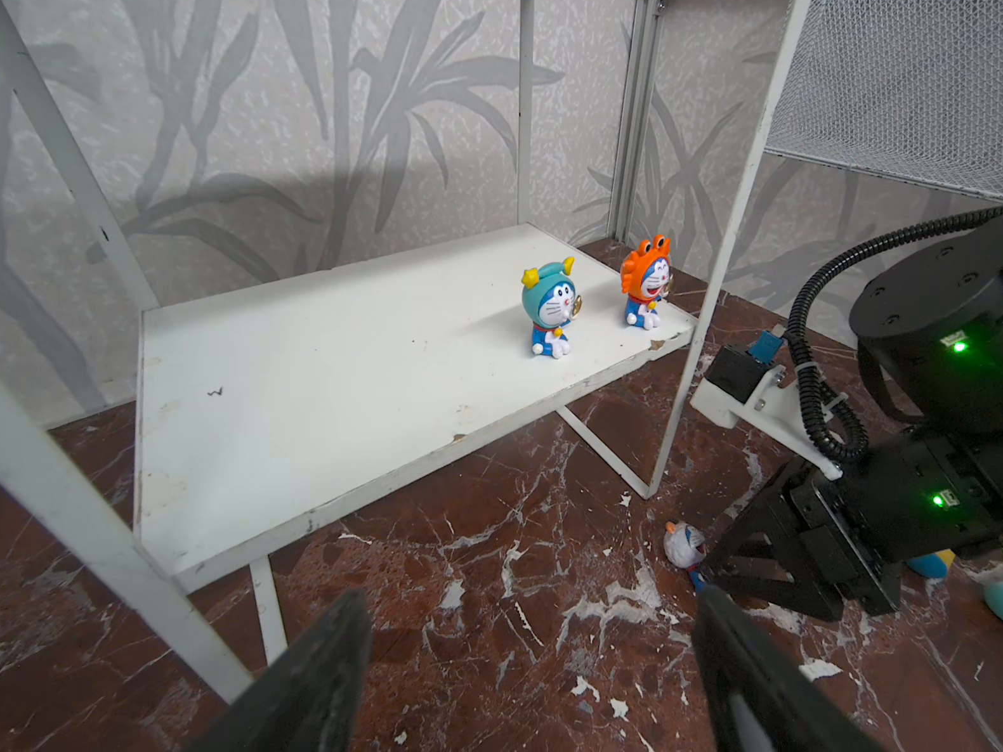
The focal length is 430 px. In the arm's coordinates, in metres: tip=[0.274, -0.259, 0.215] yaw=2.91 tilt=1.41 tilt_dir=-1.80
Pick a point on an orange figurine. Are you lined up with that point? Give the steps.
Orange figurine: at (646, 285)
Spot straight below the gripper: below the image
Error right in the image: about 0.070 m
Error up in the image: about 0.180 m
Image right, in the arm's axes = (cos(yaw), sin(yaw)) = (cos(2.91), sin(2.91)) = (-0.973, 0.230)
Image up, in the arm's axes = (-sin(yaw), cos(yaw)) = (-0.230, -0.973)
Move = error right * image right + error up * image up = 0.070 * (-0.973, 0.230) + 0.180 * (-0.230, -0.973) = (-0.110, -0.159) m
Goal = tip + move = (0.274, -0.259) + (-0.110, -0.159) = (0.164, -0.418) m
Length of the move = sqrt((-0.110)^2 + (-0.159)^2) = 0.193 m
Lined up (within 0.02 m)? 0.193 >= 0.02, so no
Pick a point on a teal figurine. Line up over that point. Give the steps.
Teal figurine: at (551, 307)
Spot straight below the gripper: below the image
Error right in the image: about 0.013 m
Error up in the image: about 0.152 m
Image right, in the arm's axes = (cos(yaw), sin(yaw)) = (cos(2.91), sin(2.91)) = (-0.973, 0.230)
Image up, in the arm's axes = (-sin(yaw), cos(yaw)) = (-0.230, -0.973)
Move = error right * image right + error up * image up = 0.013 * (-0.973, 0.230) + 0.152 * (-0.230, -0.973) = (-0.048, -0.145) m
Goal = tip + move = (0.274, -0.259) + (-0.048, -0.145) = (0.226, -0.404) m
Length of the move = sqrt((-0.048)^2 + (-0.145)^2) = 0.153 m
Lined up to begin with (within 0.02 m)? 0.153 >= 0.02, so no
